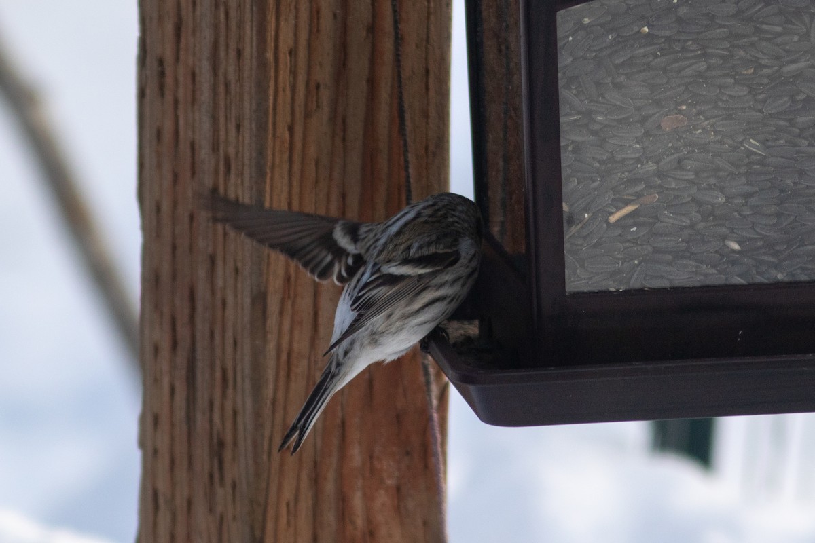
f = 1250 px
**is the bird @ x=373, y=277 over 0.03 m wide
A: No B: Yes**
B

